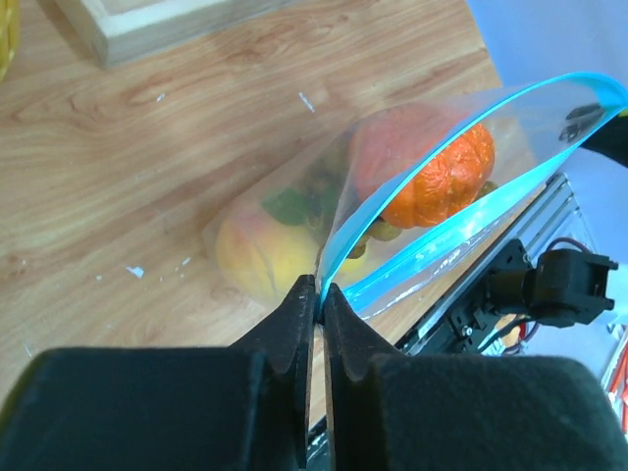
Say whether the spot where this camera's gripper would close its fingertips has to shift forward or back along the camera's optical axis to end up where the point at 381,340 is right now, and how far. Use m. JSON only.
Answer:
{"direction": "back", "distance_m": 0.062}

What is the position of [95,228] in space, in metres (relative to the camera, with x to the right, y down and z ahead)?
(-0.184, -0.009, 0.312)

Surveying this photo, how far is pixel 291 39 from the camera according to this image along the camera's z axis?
1.407 ft

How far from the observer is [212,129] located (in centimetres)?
37.1

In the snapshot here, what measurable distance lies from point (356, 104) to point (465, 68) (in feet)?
0.776

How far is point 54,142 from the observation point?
0.303 meters

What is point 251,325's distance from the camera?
370mm

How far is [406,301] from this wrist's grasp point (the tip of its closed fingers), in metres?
0.347

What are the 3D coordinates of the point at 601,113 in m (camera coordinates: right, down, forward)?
(0.167, -0.075, 0.225)

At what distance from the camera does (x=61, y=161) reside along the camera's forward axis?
30.4 centimetres

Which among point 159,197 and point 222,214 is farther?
point 222,214

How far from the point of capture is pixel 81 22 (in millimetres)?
298

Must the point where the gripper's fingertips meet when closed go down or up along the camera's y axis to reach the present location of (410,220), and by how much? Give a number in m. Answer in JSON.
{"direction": "up", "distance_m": 0.028}

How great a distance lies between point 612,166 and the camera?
0.656m

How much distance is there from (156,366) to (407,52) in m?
0.575

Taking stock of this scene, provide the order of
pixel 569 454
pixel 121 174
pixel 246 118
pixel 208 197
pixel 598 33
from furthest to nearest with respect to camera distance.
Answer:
pixel 598 33
pixel 246 118
pixel 208 197
pixel 121 174
pixel 569 454

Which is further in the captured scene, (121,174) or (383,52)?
(383,52)

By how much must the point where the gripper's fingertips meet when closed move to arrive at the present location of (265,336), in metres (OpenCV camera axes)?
(-0.012, 0.004, -0.062)

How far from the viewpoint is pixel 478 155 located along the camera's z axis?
20.4 cm

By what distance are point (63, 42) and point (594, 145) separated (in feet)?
1.334

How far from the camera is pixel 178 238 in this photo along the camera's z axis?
1.128ft

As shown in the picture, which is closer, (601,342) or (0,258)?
(0,258)

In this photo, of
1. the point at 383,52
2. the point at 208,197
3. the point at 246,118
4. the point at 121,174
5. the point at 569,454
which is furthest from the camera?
the point at 383,52

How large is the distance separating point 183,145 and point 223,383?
0.358 metres

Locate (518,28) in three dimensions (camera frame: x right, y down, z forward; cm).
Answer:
(33.1, -35.0, 63.1)

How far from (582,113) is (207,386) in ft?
0.910

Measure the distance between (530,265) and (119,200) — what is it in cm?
58.0
